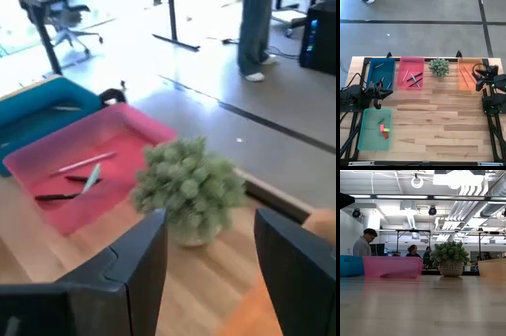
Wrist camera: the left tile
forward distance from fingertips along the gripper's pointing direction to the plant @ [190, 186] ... 8.8in.
